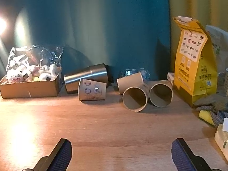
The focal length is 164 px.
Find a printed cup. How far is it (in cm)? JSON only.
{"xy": [92, 89], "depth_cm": 49.2}
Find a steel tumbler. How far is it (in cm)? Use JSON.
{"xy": [85, 77], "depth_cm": 54.1}
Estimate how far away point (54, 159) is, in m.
0.084
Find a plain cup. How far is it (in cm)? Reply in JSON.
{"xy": [130, 81], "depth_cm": 52.7}
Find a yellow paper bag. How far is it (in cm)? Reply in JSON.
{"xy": [194, 61], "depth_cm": 41.9}
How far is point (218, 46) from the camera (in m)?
0.451
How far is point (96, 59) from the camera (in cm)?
62.3
